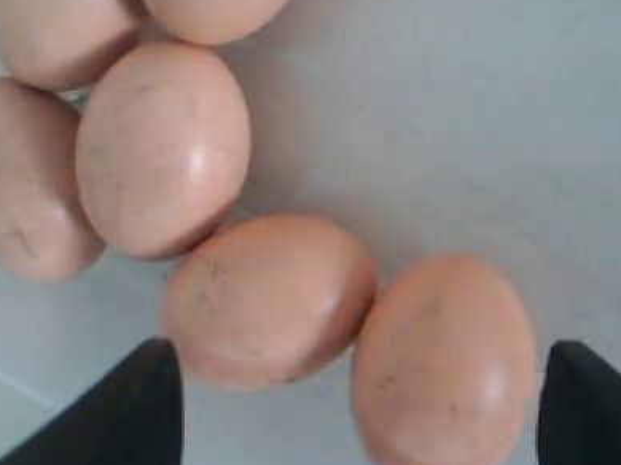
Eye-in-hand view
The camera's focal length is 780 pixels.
1. Find the real distance, not the image one, between the surface at column 289, row 432 and the surface at column 406, row 85. A rough figure will do.
4in.
2. Along the viewing direction, how far away is the surface at column 406, row 85? A rough figure will do.
8in.
3. Is it more than 4in from the camera to the surface at column 62, row 204? Return a boolean.
True
4. The surface at column 289, row 432 is how far from the camera? A rough figure will do.
10in.
5. Tell me how far into the scene the surface at column 545, row 316 sits, measured from the camera. A rough figure will do.
8in.
6. I need to know if the surface at column 359, row 416 is closer than 4in to the camera. Return a boolean.
False
7. Range to the surface at column 537, row 222? A rough figure will do.
8in.
